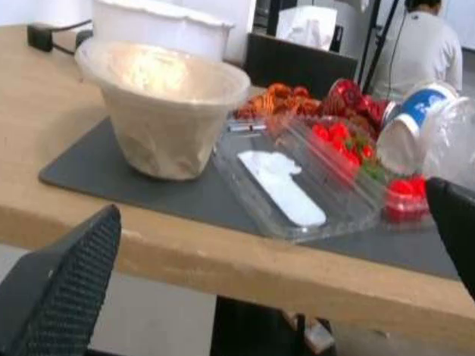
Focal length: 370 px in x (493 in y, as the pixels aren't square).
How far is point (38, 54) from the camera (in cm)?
59.6
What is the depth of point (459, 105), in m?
0.381
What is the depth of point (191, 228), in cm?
25.6
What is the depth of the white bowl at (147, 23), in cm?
50.0
